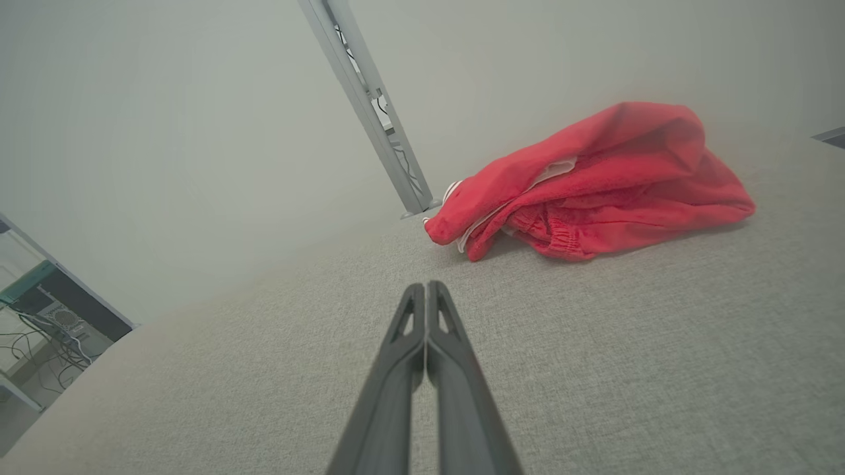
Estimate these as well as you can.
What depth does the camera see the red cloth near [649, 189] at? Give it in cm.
22.1 cm
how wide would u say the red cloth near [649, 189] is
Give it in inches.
3.7 in
